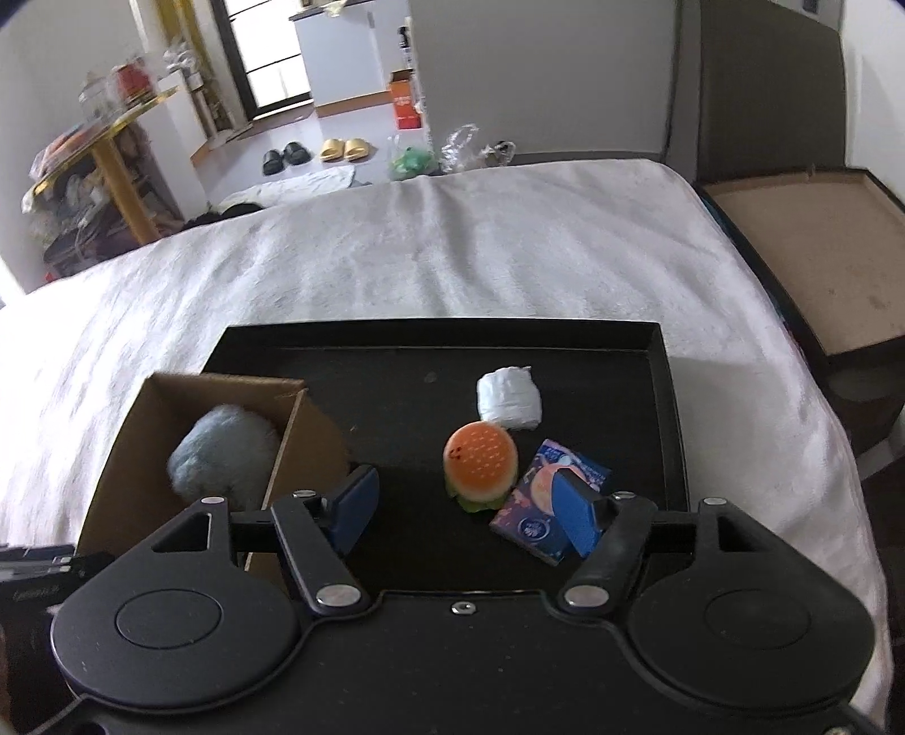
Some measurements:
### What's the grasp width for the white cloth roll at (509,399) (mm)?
46

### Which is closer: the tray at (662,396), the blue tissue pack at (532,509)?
blue tissue pack

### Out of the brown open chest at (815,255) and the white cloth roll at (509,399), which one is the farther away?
brown open chest

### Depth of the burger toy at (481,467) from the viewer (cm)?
26.1

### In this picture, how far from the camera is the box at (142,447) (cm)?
24.1

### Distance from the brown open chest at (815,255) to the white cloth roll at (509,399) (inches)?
18.2

